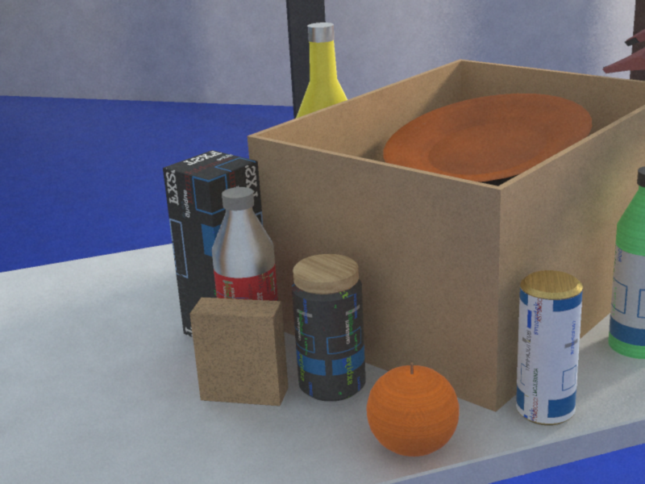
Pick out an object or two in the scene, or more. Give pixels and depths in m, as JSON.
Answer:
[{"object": "plate", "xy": [488, 135], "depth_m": 1.098}, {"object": "can", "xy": [548, 346], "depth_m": 0.817}]

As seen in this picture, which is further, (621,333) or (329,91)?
(329,91)

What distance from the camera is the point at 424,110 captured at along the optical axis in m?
1.201

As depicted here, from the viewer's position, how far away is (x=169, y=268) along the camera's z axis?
1217 millimetres

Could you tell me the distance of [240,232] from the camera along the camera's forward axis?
90.5 cm

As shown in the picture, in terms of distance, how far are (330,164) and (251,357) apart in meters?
0.200

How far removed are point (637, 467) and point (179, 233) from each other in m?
1.266

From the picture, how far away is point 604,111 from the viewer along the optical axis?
1.133 m

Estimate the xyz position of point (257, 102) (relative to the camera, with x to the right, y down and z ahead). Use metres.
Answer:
(-0.318, -0.684, 4.616)

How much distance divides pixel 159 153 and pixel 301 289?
319.8 cm

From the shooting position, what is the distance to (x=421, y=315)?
0.899m

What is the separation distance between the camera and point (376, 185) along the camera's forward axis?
88.1 cm

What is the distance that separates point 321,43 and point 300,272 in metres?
0.329

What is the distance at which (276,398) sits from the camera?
90.3cm

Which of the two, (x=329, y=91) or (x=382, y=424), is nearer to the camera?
(x=382, y=424)

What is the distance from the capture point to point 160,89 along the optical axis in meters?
4.763

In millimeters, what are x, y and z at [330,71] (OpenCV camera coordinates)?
(10, -198, 1095)

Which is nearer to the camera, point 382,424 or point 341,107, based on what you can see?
point 382,424
